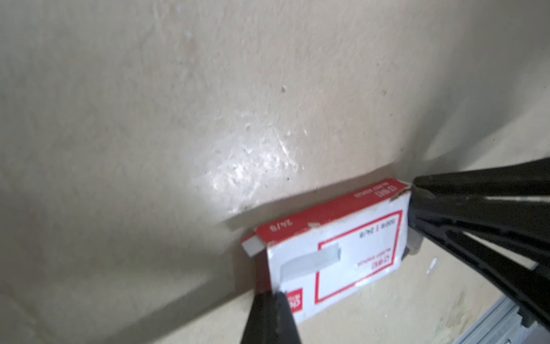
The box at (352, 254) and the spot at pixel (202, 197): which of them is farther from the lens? I think the box at (352, 254).
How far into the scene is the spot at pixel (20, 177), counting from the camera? Depth: 6.1 cm.
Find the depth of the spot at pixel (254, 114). Around 8.3 cm.
